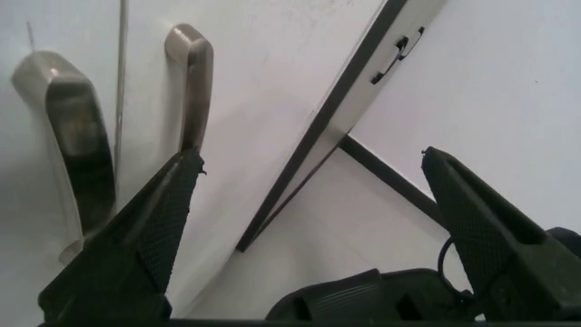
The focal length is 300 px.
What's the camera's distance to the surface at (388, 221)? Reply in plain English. I'd estimate 1085 millimeters.
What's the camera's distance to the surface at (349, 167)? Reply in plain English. I'd estimate 1179 millimeters.
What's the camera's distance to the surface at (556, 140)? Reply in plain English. I'd estimate 823 millimeters.
